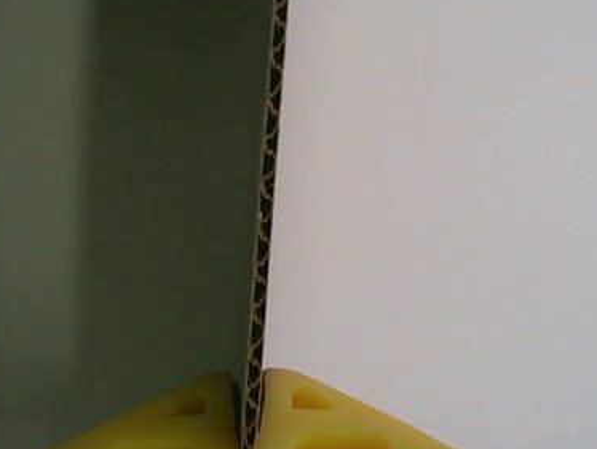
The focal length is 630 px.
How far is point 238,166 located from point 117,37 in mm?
24

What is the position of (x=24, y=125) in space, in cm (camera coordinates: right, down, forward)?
(-3.8, -1.3, 8.1)

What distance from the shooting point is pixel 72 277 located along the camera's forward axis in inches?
3.35

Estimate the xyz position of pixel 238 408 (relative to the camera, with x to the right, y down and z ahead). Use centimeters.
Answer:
(-0.8, 2.3, 8.1)

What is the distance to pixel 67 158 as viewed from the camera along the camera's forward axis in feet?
0.270

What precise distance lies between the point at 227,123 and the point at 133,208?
1.7 centimetres

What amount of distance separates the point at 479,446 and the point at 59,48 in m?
0.117

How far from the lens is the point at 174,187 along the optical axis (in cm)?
8.3

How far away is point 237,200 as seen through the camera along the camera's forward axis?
3.26 inches

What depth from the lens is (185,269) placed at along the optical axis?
85 millimetres

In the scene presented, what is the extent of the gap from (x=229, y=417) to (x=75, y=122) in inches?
1.70

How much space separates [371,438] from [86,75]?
0.058 meters

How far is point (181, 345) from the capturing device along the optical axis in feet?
0.286

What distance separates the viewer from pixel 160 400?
8.2cm

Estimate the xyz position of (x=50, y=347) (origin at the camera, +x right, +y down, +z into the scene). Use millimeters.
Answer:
(-35, 18, 87)

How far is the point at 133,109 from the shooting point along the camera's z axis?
8.1 cm

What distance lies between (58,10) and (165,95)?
1.8 cm

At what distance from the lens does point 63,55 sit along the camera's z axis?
0.080 m
